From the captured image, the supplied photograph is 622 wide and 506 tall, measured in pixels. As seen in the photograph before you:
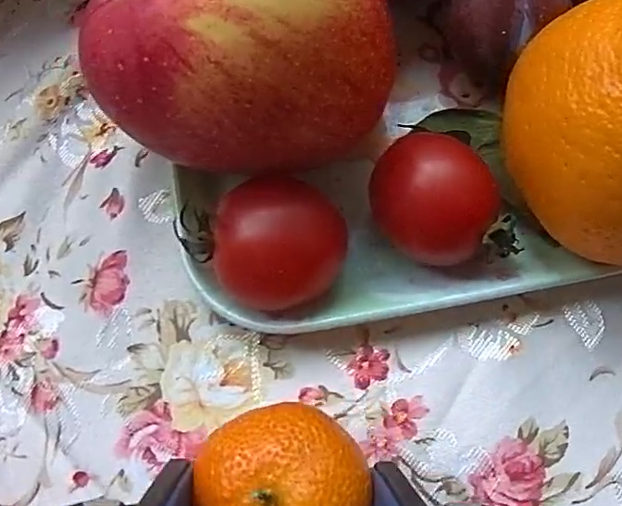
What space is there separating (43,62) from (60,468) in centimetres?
13.4

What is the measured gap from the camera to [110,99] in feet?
0.500

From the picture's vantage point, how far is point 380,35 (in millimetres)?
153

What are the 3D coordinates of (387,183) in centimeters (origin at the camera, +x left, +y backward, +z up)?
(-1.9, -17.1, 1.8)

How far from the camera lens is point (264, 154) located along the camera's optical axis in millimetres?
156

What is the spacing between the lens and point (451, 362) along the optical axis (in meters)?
0.180

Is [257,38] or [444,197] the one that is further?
[444,197]

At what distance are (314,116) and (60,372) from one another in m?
0.102

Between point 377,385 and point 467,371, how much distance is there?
0.081 feet

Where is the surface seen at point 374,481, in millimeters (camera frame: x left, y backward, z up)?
(-13, -129, -44)

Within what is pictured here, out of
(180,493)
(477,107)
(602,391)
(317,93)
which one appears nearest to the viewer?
(180,493)

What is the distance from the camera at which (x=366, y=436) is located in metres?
0.175

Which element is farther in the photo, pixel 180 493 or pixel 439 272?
pixel 439 272

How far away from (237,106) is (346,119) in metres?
0.028

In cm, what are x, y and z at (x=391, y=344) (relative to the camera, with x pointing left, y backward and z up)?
(-2.2, -18.3, -2.4)

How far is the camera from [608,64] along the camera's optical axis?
13.5 centimetres

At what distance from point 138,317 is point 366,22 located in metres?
0.101

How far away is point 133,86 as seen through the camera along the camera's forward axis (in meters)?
0.144

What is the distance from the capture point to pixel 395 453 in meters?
0.174

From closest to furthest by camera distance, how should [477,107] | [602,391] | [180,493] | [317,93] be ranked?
[180,493]
[317,93]
[602,391]
[477,107]

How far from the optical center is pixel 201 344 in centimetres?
18.6

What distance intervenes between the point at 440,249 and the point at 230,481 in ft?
0.261
